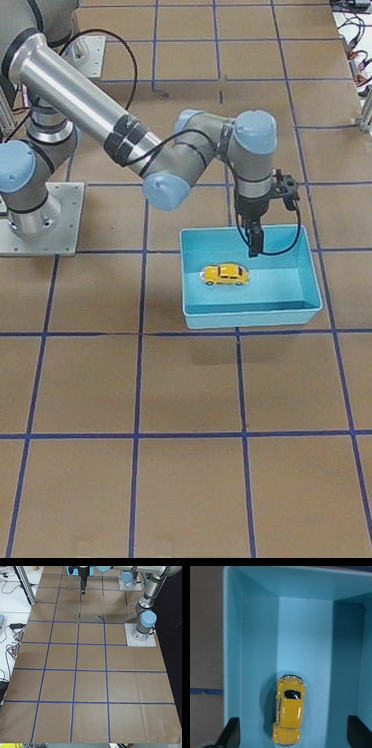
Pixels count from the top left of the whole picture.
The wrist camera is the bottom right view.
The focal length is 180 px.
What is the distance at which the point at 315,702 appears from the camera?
0.32 m

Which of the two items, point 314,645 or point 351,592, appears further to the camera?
point 314,645

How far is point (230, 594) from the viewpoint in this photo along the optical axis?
206 mm

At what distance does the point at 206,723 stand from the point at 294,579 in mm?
272

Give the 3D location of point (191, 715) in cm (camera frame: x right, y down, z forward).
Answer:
(-15.3, 10.1, 30.1)

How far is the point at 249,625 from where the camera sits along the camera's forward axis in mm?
291

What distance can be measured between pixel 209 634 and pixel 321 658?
19.8cm

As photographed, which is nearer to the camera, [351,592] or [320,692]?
[351,592]

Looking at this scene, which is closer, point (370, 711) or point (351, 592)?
point (351, 592)

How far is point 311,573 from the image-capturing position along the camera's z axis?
0.699ft

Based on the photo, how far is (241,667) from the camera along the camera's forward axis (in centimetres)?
29.5

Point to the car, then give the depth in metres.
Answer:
(289, 715), 0.274 metres

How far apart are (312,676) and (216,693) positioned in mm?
170

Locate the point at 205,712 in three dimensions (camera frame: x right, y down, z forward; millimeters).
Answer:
(-130, 96, 303)

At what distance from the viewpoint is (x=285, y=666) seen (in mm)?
307

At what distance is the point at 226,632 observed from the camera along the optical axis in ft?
0.65

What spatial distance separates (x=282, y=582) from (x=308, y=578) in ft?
0.12

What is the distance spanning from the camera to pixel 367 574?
21.7cm
